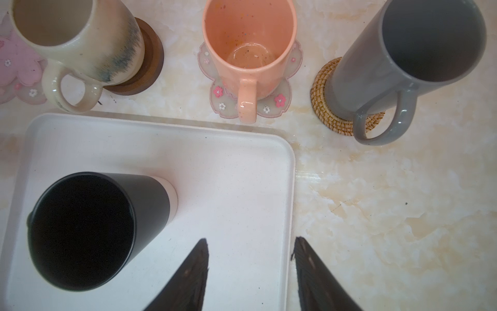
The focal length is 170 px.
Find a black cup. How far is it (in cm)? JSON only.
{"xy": [99, 215], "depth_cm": 19.2}
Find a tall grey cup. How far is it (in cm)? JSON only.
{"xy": [418, 48], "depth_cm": 17.6}
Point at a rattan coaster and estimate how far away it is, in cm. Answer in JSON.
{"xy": [339, 125], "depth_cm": 24.4}
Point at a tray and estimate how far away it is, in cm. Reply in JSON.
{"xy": [230, 172], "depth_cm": 24.2}
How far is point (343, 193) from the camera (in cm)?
24.0
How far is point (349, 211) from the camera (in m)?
0.24
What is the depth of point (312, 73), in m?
0.26
